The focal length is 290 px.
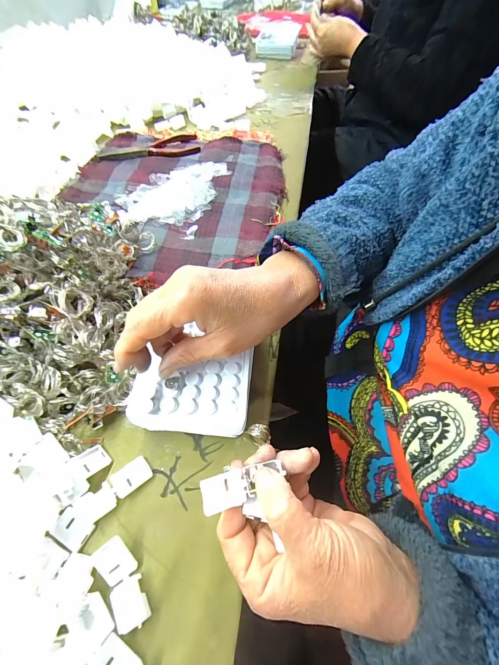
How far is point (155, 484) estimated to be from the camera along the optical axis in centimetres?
23.2

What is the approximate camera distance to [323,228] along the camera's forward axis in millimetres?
241

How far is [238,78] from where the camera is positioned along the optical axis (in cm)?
63.9

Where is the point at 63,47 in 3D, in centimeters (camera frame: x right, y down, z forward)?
(-37.3, -57.2, 58.5)

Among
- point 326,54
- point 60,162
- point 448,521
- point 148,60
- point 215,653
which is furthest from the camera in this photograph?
point 326,54

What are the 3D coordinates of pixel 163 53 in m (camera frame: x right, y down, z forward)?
(-0.173, -0.562, 0.587)

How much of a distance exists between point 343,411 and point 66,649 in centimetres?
30.4

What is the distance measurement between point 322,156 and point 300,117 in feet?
0.607

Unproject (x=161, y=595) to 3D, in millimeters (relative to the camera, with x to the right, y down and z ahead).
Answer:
(-60, 178, 197)

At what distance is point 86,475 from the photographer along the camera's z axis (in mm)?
229

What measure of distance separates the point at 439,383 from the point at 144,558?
0.251m

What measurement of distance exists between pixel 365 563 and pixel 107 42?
89.2 cm

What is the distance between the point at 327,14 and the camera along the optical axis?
664mm

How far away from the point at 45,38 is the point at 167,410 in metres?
0.829

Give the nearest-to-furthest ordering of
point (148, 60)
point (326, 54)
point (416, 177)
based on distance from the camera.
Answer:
point (416, 177) → point (148, 60) → point (326, 54)

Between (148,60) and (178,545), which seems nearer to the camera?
(178,545)

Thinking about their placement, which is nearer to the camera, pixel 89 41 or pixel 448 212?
pixel 448 212

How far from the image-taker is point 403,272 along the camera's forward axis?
241mm

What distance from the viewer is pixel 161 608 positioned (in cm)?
19.4

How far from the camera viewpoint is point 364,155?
2.403 feet

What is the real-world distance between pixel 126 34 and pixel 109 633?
2.993ft

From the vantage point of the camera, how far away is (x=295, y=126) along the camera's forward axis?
0.544 m

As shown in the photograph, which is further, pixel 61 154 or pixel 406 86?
pixel 406 86
